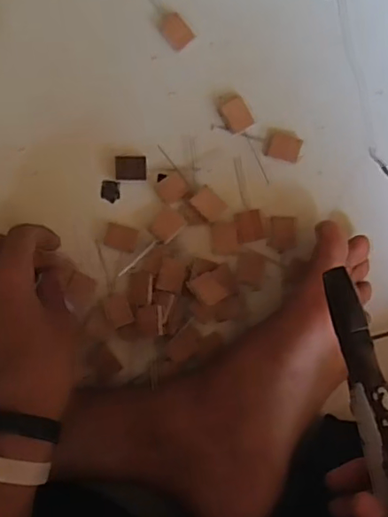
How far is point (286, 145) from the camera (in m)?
0.427
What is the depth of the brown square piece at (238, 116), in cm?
42.3
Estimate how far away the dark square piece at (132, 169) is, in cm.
41.9
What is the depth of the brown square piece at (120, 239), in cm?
42.3
